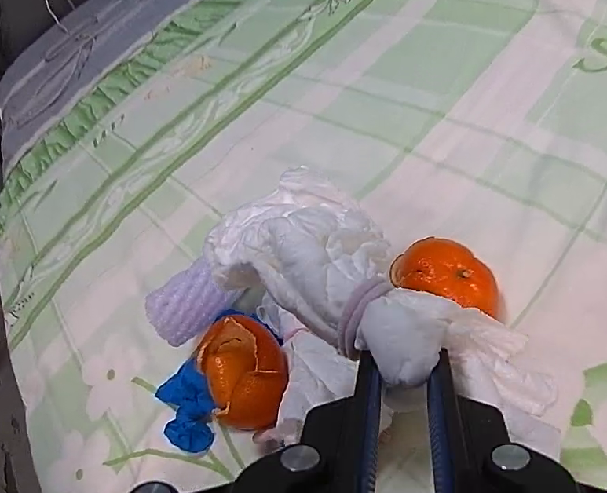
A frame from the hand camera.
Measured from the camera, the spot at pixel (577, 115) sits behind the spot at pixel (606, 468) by 0.129 meters.
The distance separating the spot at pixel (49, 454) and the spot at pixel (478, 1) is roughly 0.588 meters.
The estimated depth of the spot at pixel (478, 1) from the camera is 0.441 meters.
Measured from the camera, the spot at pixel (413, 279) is 0.244 meters away.
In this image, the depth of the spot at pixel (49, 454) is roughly 0.324 meters.
